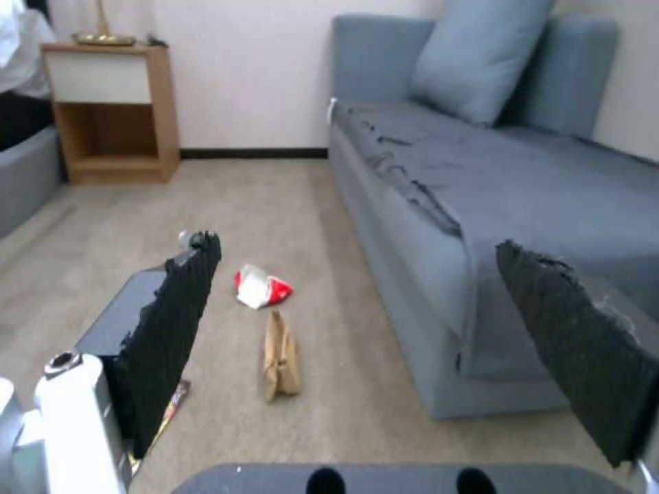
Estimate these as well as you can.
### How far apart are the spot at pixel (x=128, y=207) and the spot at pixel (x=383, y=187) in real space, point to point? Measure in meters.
About 1.08m

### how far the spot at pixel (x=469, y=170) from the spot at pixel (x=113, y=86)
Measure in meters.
About 1.41m

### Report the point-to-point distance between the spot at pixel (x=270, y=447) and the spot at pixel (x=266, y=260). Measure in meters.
About 0.55m

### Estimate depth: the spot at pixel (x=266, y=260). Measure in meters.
About 1.09m

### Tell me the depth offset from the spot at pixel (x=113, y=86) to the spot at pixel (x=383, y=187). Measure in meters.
About -0.57m

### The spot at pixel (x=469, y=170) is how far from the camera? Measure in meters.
About 0.78m

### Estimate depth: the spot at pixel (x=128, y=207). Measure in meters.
About 1.34m

